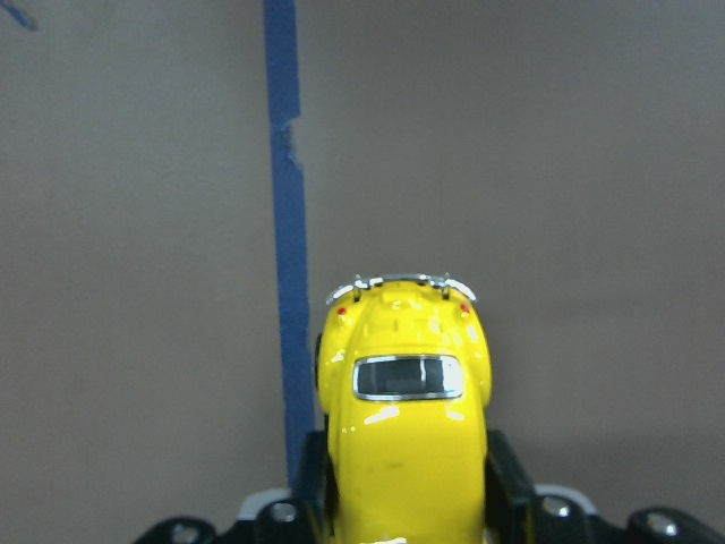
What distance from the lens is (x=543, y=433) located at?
0.575 ft

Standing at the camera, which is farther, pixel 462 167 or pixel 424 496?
pixel 462 167

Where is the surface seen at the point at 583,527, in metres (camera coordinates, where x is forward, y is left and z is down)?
(0.105, -0.044, 0.051)

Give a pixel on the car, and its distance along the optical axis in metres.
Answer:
[404,408], 0.131 metres

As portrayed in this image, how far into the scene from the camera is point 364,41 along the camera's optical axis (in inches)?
6.52

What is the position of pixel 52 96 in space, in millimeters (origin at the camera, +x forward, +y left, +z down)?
(168, 100, -56)

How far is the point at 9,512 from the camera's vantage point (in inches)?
7.08

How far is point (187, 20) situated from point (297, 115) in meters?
0.04

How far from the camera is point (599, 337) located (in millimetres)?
172

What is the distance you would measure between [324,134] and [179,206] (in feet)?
0.17

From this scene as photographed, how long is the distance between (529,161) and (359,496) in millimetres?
112

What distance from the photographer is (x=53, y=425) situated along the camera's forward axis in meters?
0.18

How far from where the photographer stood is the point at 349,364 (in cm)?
13.9

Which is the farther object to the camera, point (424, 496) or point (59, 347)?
point (59, 347)

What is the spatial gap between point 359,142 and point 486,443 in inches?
3.83

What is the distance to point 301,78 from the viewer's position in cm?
16.7

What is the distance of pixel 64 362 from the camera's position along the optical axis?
175 millimetres
